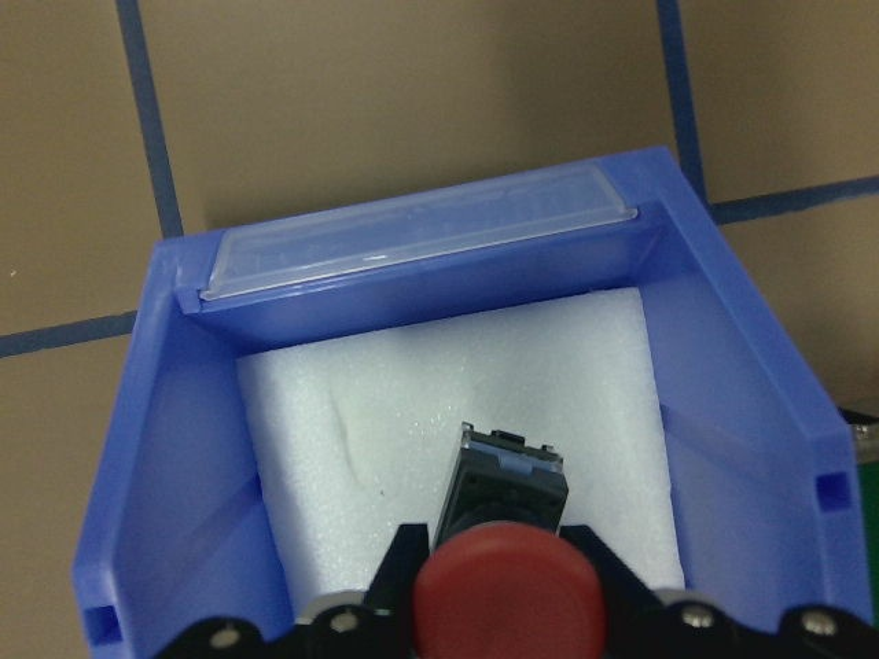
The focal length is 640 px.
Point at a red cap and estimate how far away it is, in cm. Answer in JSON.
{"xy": [507, 599], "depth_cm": 12.1}
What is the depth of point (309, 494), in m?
0.284
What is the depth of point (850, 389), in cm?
30.6
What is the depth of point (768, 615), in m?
0.208
